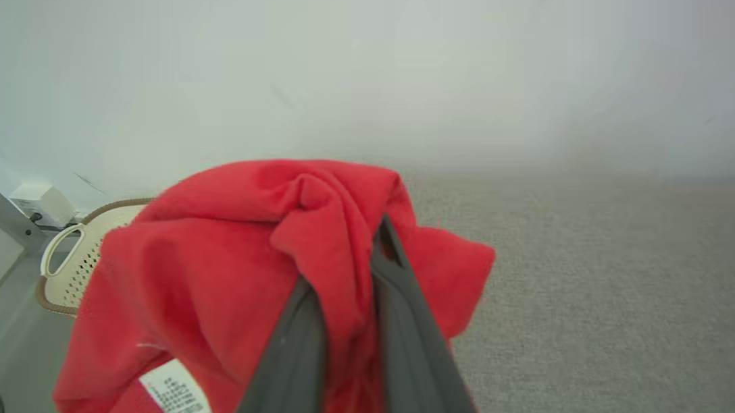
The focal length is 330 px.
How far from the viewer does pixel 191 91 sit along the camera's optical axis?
0.382 metres

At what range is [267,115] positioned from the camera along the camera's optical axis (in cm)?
39.6

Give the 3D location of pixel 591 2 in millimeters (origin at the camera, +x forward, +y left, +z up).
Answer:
(288, -202, 184)

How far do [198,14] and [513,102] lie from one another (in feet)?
1.150

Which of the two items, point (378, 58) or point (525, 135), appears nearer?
point (378, 58)

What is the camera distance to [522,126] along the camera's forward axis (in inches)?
14.92

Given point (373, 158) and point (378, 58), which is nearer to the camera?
point (378, 58)

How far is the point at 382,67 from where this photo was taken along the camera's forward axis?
0.346 meters

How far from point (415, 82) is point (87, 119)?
1.478 feet

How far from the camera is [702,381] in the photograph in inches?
7.78

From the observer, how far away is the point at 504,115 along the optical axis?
372mm

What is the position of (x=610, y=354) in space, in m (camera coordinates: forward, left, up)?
(0.210, -0.150, -0.092)

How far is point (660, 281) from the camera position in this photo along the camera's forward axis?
9.57 inches

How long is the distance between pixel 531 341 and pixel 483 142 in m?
0.245

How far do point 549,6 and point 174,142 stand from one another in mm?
468

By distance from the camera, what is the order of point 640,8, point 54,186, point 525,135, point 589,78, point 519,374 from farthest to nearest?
1. point 54,186
2. point 525,135
3. point 589,78
4. point 640,8
5. point 519,374

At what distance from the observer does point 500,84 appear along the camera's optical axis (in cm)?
34.7

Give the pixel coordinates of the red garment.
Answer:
(210,270)
